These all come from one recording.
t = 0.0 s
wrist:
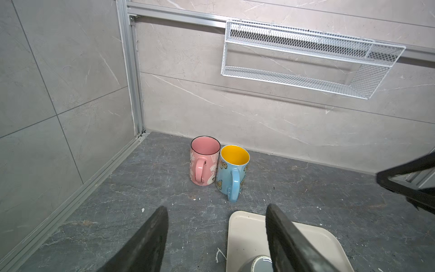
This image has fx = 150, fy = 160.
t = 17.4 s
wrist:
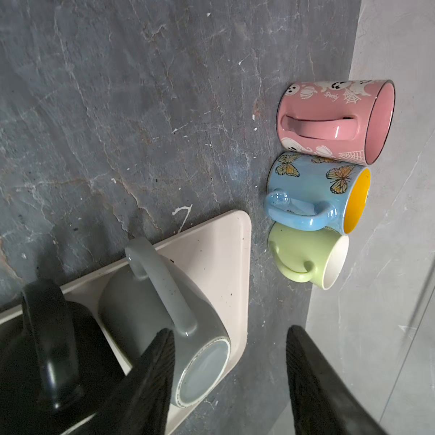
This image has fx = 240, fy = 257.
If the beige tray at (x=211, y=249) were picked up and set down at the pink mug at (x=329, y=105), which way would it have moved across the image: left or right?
right
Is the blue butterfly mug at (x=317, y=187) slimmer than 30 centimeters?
yes
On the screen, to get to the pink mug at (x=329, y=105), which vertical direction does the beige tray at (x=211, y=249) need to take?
up
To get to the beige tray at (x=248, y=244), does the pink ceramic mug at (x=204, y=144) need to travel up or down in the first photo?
down
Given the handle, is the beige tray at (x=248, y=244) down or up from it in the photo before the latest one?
down
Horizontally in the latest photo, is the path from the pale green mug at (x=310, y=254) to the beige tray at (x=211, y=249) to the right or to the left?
left
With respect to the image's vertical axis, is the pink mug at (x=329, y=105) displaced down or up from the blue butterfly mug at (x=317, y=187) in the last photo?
up
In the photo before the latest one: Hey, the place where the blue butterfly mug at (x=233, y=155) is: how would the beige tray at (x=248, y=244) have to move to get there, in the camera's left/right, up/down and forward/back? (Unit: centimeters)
2.1 centimeters left, 17.0 centimeters up, 12.0 centimeters forward
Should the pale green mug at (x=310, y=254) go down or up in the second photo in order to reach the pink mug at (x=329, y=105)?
up
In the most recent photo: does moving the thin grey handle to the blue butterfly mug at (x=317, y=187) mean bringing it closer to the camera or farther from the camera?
farther
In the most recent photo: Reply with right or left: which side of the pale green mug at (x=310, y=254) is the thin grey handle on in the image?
left
